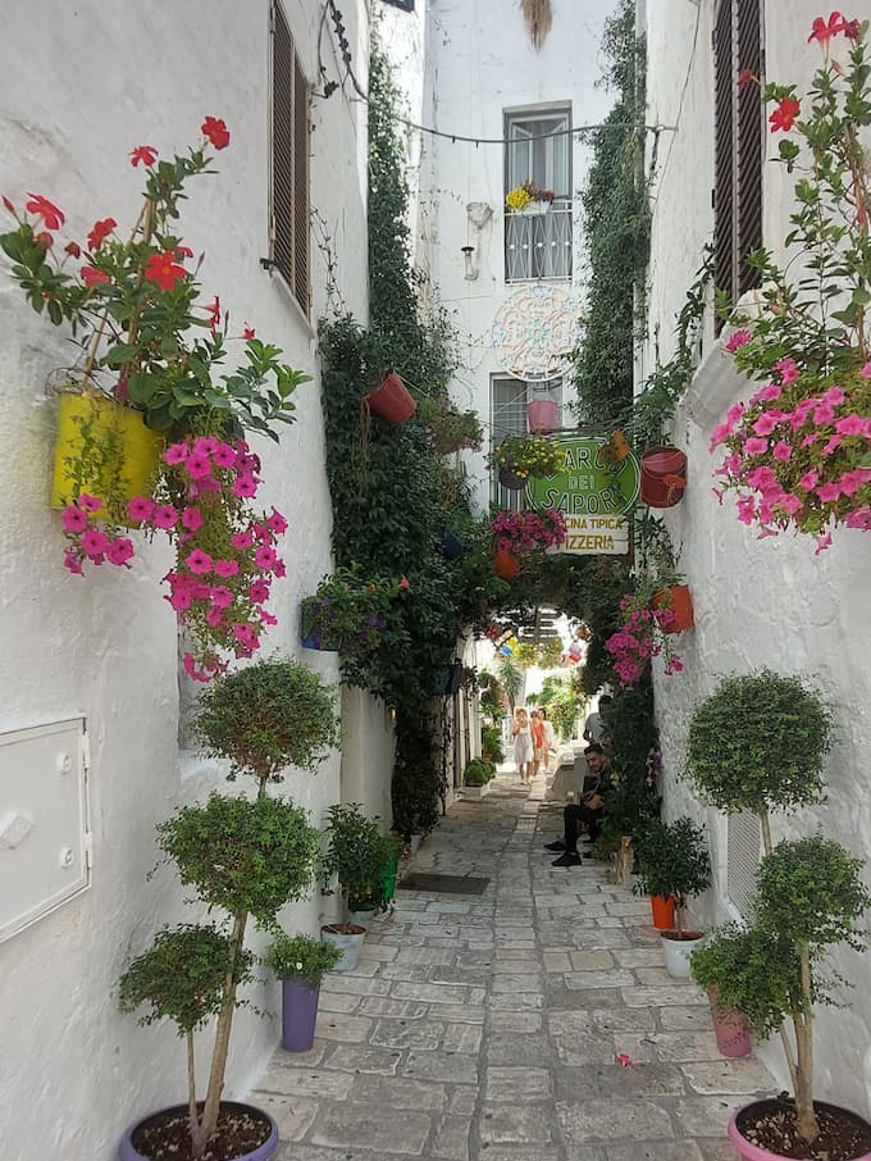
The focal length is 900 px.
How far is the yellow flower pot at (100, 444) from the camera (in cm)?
237.9
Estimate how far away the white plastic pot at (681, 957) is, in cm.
567.6
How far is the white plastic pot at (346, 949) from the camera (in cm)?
588.3
